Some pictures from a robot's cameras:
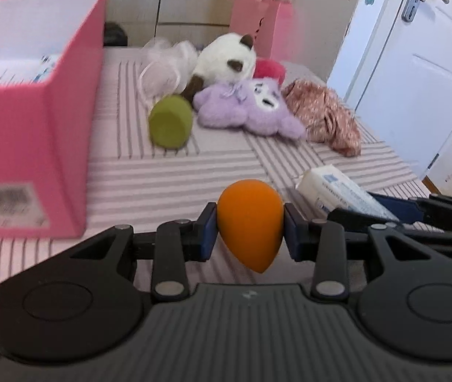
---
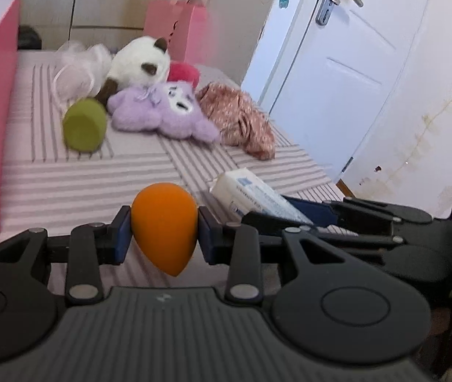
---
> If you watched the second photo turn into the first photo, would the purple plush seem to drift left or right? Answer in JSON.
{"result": "right"}
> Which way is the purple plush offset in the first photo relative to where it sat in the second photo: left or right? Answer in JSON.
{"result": "right"}
